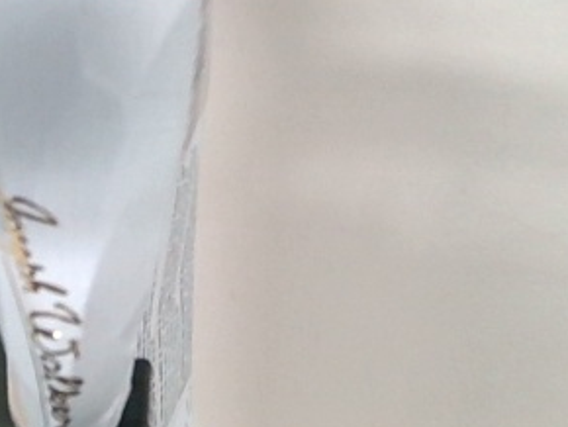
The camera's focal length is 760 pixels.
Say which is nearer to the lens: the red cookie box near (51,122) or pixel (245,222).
the red cookie box near (51,122)
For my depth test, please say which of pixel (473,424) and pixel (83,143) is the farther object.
pixel (473,424)
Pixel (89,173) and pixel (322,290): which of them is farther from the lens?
pixel (322,290)
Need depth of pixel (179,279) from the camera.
approx. 32.1 centimeters
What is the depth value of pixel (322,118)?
approx. 30.9 centimeters
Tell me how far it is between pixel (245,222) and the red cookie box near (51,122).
approx. 22.9 centimeters
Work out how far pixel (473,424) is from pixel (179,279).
approx. 15.0 centimeters
